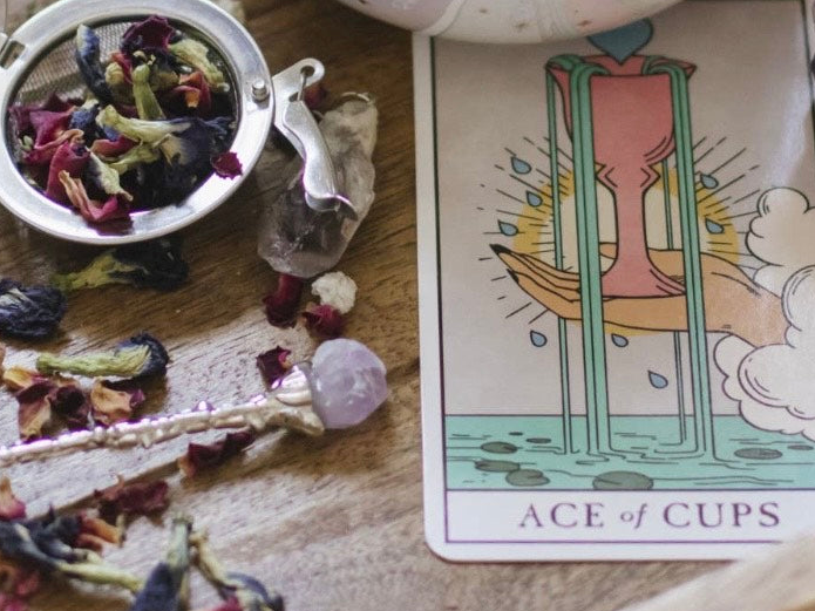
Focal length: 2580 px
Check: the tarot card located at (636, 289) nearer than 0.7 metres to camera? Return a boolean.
true
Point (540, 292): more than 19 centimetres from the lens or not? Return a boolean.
true
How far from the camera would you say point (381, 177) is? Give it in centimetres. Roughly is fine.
45 centimetres
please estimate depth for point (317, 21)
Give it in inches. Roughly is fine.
19 inches
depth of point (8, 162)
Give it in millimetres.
437 millimetres
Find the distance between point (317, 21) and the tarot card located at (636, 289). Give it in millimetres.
78 millimetres
